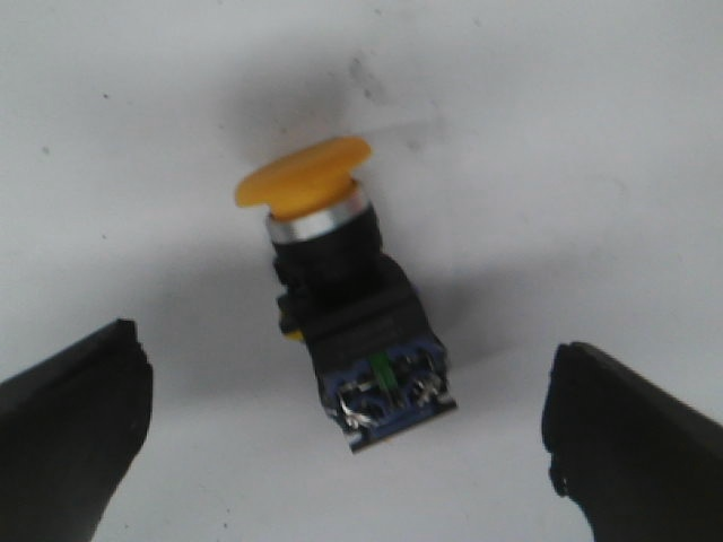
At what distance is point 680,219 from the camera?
0.607ft

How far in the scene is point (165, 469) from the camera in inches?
6.78

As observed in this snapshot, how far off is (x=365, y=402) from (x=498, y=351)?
59 millimetres

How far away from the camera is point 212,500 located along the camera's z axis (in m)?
0.176

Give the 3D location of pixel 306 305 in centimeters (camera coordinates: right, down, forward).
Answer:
(-1.5, 1.6, 14.5)

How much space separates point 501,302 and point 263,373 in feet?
0.260

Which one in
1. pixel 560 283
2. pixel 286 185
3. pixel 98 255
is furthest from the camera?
pixel 560 283

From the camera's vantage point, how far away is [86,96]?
0.153m

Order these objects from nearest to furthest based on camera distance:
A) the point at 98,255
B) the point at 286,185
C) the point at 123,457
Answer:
the point at 123,457, the point at 286,185, the point at 98,255

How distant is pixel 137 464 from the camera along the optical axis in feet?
0.559

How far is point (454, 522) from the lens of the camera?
19.1 centimetres

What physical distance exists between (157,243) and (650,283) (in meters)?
0.159

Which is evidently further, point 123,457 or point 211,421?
point 211,421

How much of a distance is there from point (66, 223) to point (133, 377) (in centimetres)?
8.5

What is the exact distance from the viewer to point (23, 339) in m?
0.160

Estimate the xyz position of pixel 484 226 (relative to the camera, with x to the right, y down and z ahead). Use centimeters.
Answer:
(3.9, -0.6, 17.6)

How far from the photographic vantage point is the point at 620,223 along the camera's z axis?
0.598ft

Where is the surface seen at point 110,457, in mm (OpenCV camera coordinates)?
(-39, 33, 86)

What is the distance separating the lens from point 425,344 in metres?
0.143

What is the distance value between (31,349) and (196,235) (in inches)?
2.25

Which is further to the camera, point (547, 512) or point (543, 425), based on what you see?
point (547, 512)

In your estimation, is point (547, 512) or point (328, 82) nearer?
point (328, 82)

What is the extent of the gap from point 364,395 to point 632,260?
0.103m
